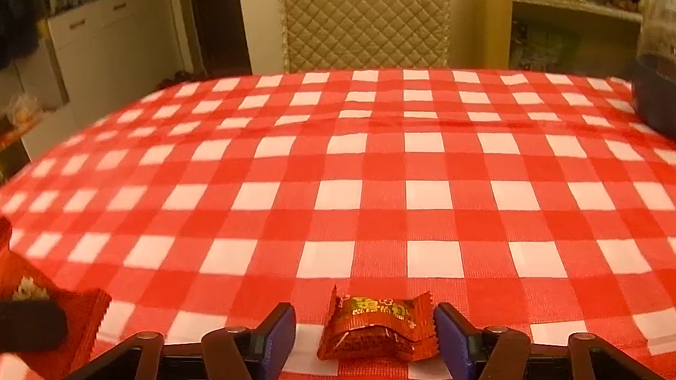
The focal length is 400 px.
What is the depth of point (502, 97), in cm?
35.5
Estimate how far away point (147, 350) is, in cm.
7.7
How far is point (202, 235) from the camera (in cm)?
22.2
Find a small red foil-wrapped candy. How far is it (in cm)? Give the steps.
Position in the image: (376, 328)
Opposite edges: (377, 358), (379, 298)
Apparent size = sqrt((379 - 377)^2 + (358 - 298)^2) = 60 px
Physical size: about 2.4 cm
Depth = focal length * physical size / apparent size = 400 * 2.4 / 60 = 16.0 cm
